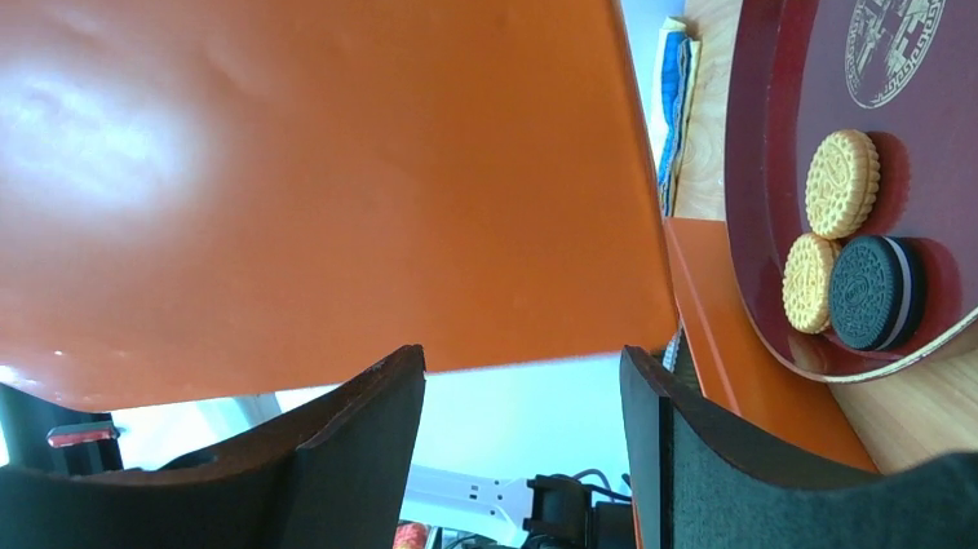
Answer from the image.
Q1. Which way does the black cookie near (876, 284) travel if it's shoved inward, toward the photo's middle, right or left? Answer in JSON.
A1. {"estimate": "left"}

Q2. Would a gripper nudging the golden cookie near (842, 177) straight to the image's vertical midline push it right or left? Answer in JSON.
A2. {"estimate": "left"}

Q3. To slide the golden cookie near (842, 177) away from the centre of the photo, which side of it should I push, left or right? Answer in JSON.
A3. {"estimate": "left"}

